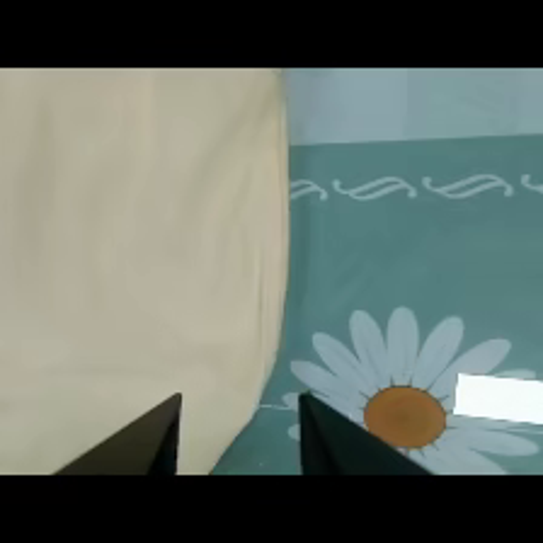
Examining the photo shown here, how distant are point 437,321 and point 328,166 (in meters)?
0.083

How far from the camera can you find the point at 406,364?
0.848 ft

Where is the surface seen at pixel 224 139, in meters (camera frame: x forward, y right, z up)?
(0.238, -0.005, 0.070)

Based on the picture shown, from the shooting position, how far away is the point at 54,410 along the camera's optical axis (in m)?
0.340

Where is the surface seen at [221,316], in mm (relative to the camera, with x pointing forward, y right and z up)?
(278, -7, -7)

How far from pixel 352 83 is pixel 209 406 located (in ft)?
0.589

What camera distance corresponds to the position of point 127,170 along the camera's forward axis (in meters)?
0.261

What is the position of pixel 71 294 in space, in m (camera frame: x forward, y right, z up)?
(0.301, -0.089, 0.004)

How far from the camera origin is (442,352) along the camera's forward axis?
0.819ft

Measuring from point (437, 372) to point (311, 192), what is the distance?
0.331 ft

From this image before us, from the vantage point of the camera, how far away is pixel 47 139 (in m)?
0.268

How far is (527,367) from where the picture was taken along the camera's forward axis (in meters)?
0.240

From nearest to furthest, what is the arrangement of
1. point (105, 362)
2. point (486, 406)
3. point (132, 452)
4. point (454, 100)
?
1. point (132, 452)
2. point (454, 100)
3. point (486, 406)
4. point (105, 362)

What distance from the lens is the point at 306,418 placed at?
18.1 cm

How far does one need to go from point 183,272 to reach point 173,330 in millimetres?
35

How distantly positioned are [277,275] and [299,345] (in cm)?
3.9

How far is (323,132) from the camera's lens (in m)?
0.223

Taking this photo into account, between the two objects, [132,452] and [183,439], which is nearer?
[132,452]

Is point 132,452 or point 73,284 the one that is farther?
point 73,284

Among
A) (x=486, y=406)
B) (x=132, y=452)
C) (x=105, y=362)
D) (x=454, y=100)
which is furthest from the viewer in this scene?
(x=105, y=362)

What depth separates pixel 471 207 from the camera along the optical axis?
0.218 m

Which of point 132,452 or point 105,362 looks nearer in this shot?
point 132,452

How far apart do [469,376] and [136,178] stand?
17.7 cm
